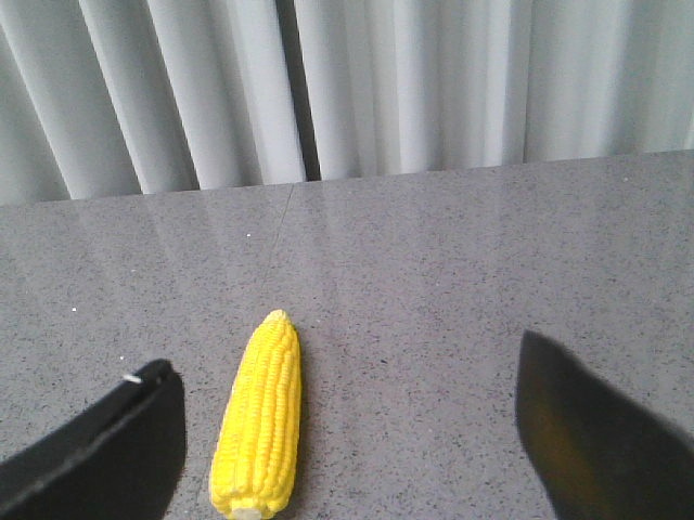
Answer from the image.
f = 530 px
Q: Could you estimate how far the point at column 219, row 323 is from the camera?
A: about 503mm
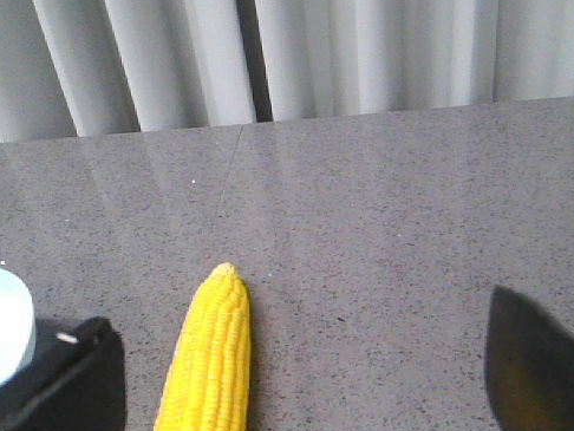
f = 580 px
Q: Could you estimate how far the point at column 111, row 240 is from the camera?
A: about 565mm
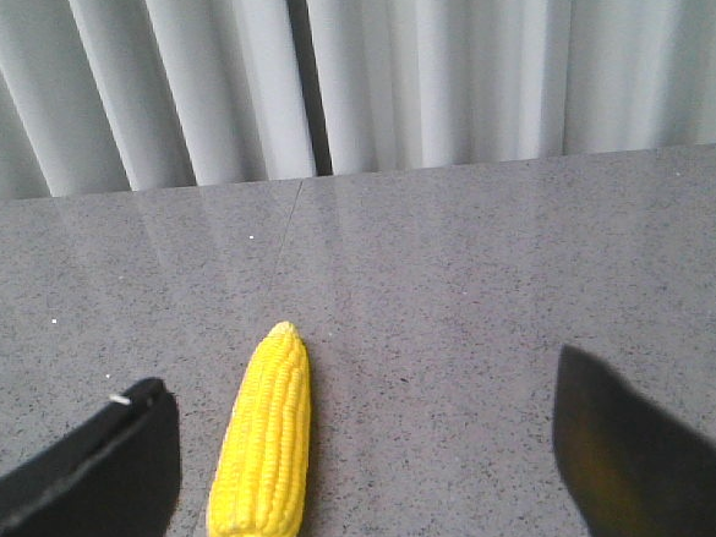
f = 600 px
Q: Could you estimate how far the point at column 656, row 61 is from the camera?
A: about 654mm
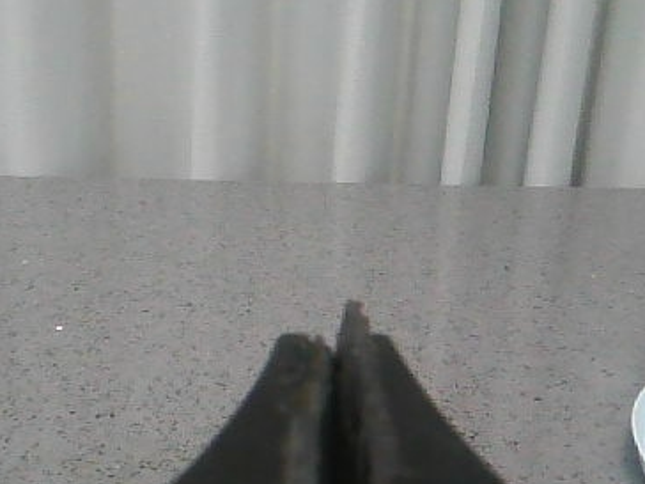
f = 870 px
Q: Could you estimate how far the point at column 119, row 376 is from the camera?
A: about 494mm
